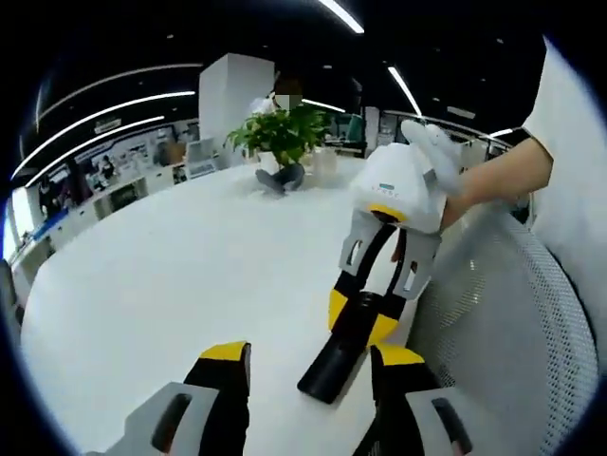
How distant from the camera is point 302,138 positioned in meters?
0.61

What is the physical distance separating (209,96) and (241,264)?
11.294 ft

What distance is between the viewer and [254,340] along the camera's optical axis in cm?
20.2

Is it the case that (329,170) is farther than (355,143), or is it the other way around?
(355,143)

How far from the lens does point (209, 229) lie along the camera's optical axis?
42.5 centimetres

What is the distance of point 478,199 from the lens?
5.92 inches

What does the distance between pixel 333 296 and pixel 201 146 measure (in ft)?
8.89

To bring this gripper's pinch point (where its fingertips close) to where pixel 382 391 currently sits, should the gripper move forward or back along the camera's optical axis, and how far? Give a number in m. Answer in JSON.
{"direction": "back", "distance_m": 0.065}

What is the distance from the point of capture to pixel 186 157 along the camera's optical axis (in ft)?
6.42

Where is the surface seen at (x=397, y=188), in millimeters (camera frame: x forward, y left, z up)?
(115, -53, 36)

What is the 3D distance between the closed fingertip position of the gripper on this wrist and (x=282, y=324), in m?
0.11

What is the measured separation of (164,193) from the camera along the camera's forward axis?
751 millimetres

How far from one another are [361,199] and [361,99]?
2.07 m

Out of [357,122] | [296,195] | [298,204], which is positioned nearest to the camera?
[298,204]

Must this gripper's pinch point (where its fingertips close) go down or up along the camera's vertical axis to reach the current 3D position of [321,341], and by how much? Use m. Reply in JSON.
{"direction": "down", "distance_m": 0.056}

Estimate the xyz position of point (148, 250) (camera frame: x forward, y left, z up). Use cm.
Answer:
(34.2, 37.9, -1.0)

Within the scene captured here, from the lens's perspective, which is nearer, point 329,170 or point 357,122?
point 329,170

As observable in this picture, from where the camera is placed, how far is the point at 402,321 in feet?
0.74

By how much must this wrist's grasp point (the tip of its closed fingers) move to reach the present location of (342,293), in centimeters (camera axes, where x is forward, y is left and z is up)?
(7.9, -3.2, 0.1)

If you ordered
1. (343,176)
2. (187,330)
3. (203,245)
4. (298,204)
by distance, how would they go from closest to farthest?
(187,330) < (203,245) < (298,204) < (343,176)

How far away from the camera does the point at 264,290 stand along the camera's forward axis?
0.27 meters

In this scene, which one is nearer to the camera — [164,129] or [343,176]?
[343,176]

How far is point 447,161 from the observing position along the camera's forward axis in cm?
9.7

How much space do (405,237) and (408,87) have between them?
5109 millimetres

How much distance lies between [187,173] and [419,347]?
2765mm

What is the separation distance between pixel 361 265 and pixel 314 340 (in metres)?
0.10

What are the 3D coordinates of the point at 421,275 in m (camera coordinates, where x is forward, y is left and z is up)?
(0.162, -0.097, -0.026)
